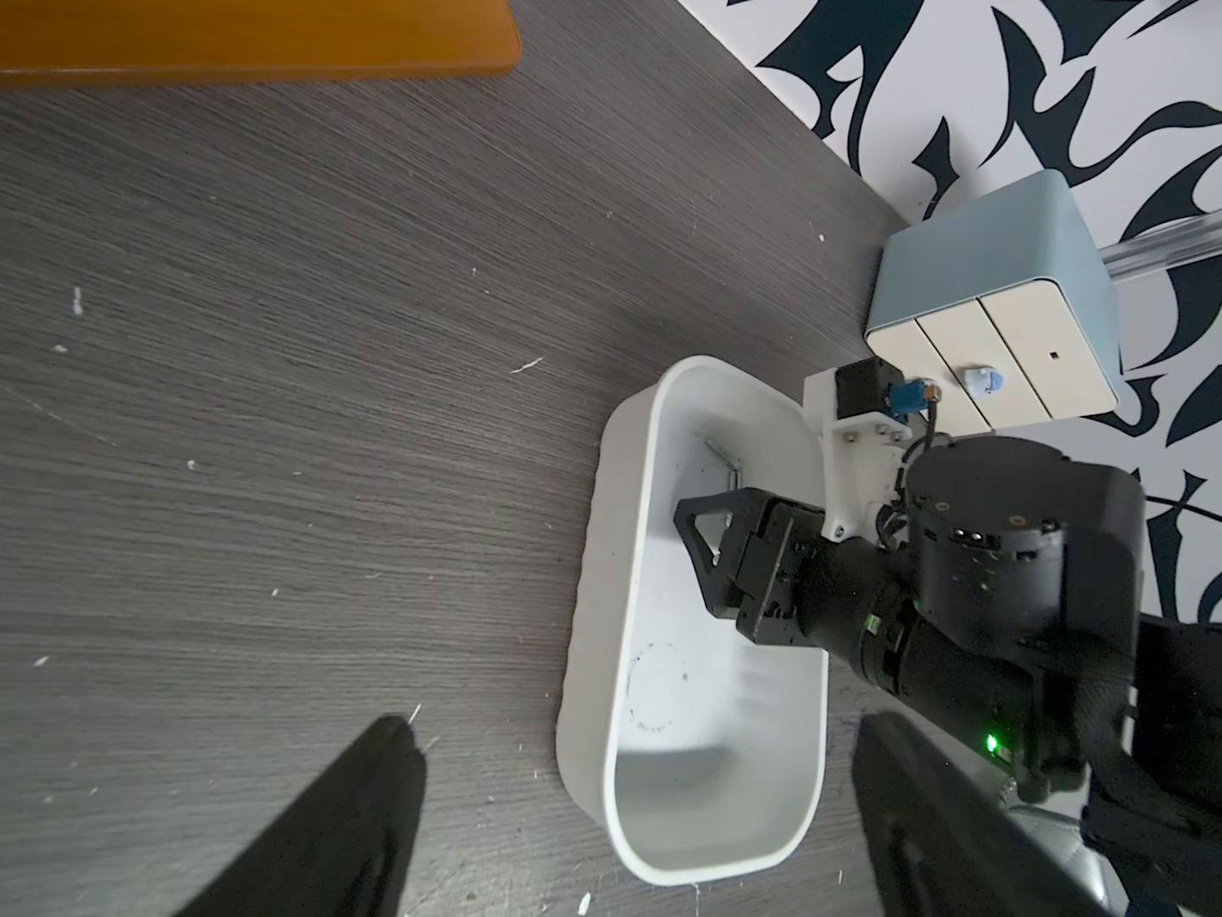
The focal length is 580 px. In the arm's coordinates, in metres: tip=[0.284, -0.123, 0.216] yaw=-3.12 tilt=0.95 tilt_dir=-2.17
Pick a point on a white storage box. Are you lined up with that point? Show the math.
White storage box: at (690, 726)
Going straight down, the gripper lands at: (328, 655)
Offset right in the image: about 0.215 m
Offset up in the image: about -0.054 m
Image right, in the arm's axes = (cos(yaw), sin(yaw)) = (cos(-3.12), sin(-3.12)) = (-1.000, -0.022)
Image up, in the arm's axes = (-sin(yaw), cos(yaw)) = (0.022, -1.000)
Move = offset right * image right + offset up * image up = 0.215 * (-1.000, -0.022) + (-0.054) * (0.022, -1.000) = (-0.216, 0.049) m
New position = tip + move = (0.284, -0.123) + (-0.216, 0.049) = (0.068, -0.074) m
Length of the move = sqrt((-0.216)^2 + 0.049^2) = 0.221 m
Lined up (within 0.02 m)? 0.221 >= 0.02, so no
